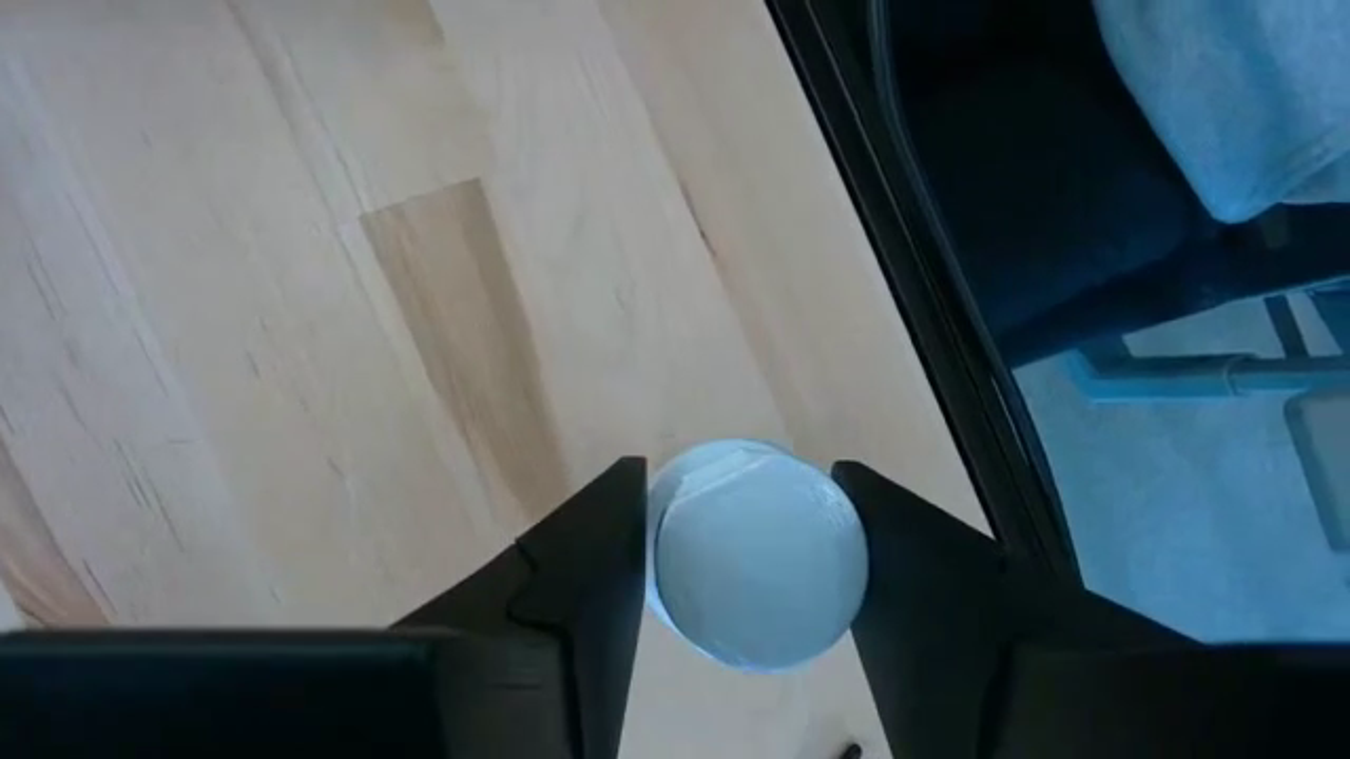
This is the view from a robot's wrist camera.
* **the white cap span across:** 29 millimeters
